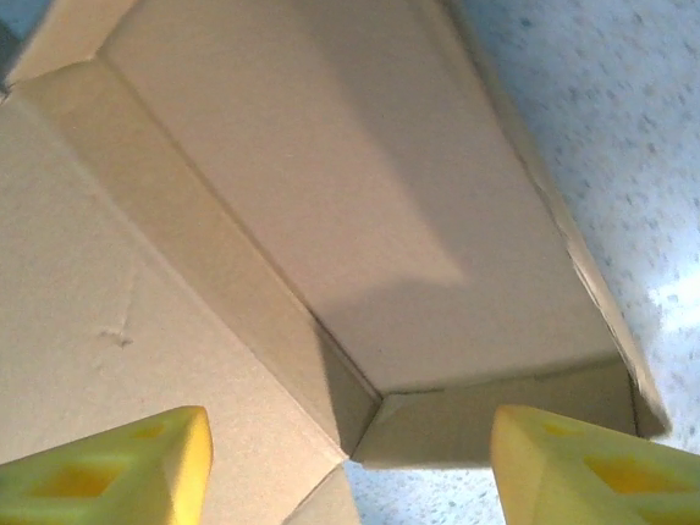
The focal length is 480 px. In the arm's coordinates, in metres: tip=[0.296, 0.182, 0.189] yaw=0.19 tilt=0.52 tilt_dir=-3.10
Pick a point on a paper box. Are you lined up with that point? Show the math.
Paper box: pixel (318, 199)
Going straight down, the gripper lands at: (519, 214)
Gap right in the picture ~ -0.097 m
Gap up in the picture ~ -0.001 m
Picture right, in the arm's axes = (cos(yaw), sin(yaw)) = (cos(0.19), sin(0.19)) = (0.982, 0.189)
Picture up, in the arm's axes = (-sin(yaw), cos(yaw)) = (-0.189, 0.982)
Move = gap right * picture right + gap up * picture up = -0.097 * (0.982, 0.189) + (-0.001) * (-0.189, 0.982) = (-0.095, -0.019) m
New position = tip + move = (0.296, 0.182) + (-0.095, -0.019) = (0.201, 0.163) m
Distance to move = sqrt((-0.095)**2 + (-0.019)**2) = 0.097 m
Lined up (within 0.02 m)? 0.097 >= 0.02, so no
